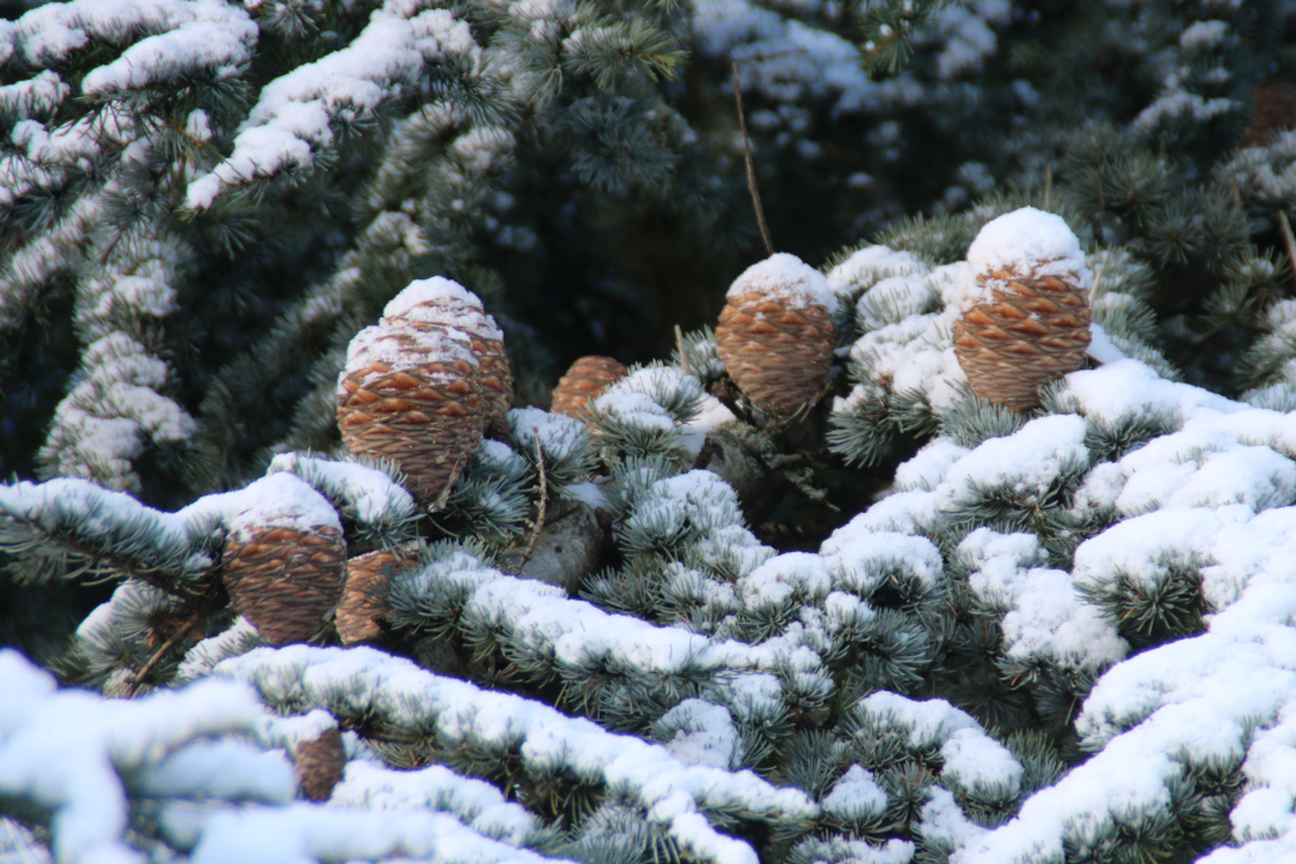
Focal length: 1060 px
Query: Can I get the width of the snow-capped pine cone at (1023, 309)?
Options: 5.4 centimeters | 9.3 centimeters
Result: 5.4 centimeters
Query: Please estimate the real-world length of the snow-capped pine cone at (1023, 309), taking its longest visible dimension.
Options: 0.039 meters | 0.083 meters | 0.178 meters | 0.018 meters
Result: 0.083 meters
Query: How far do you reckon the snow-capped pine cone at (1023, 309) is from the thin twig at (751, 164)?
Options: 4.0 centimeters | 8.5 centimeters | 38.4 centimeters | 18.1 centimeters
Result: 18.1 centimeters
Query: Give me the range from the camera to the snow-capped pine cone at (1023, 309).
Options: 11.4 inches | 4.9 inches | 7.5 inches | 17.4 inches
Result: 17.4 inches
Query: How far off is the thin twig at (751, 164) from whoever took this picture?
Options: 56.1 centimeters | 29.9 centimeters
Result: 56.1 centimeters
